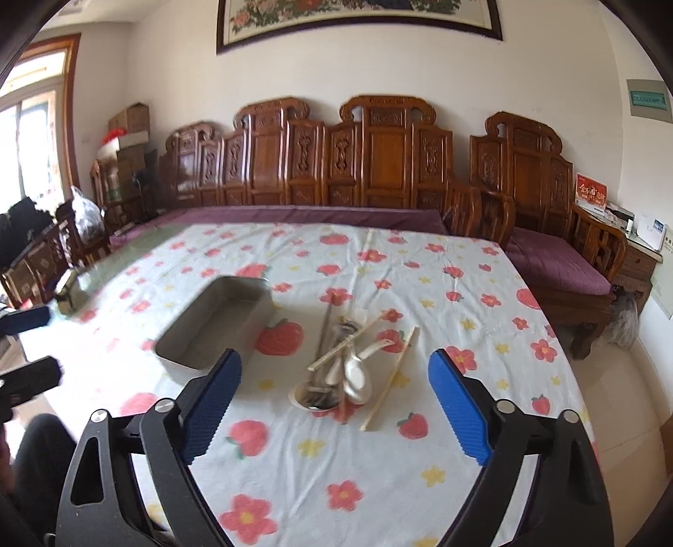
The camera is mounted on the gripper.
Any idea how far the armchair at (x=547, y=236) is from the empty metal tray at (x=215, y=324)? Estimated: 1519 millimeters.
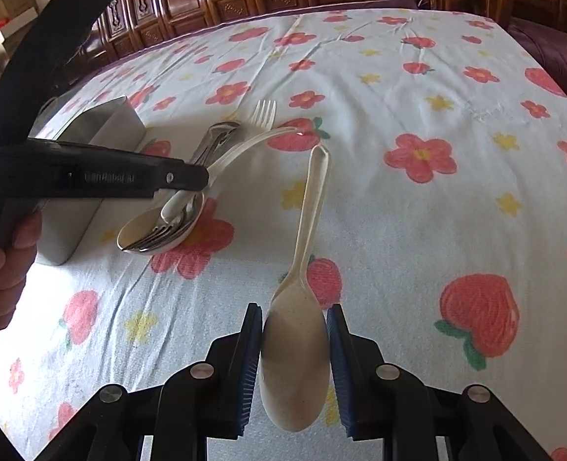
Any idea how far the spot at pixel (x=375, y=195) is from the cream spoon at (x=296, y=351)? Estimated: 128 millimeters.
